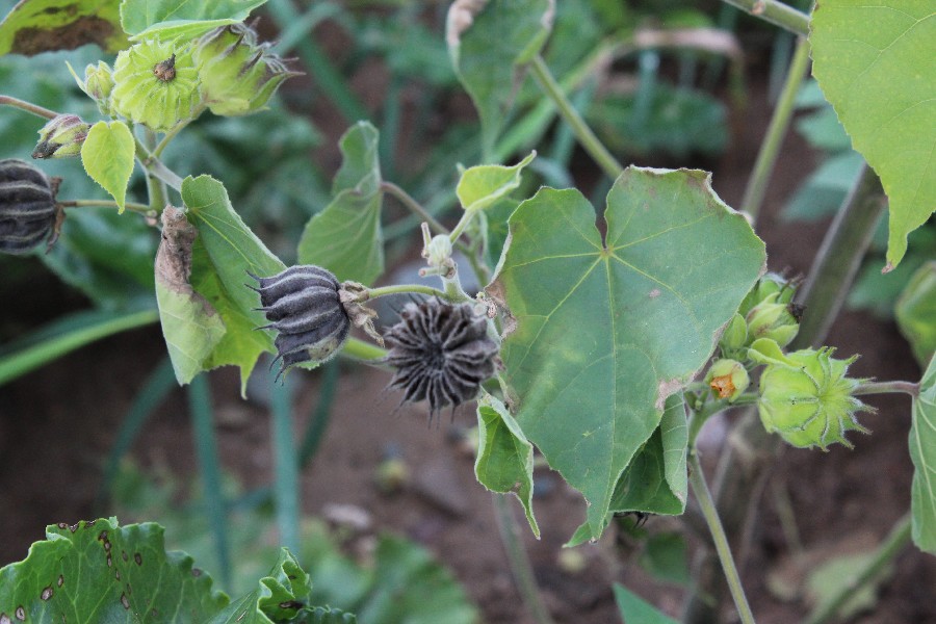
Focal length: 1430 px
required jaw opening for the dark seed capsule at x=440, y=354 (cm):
2
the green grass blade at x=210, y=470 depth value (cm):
46
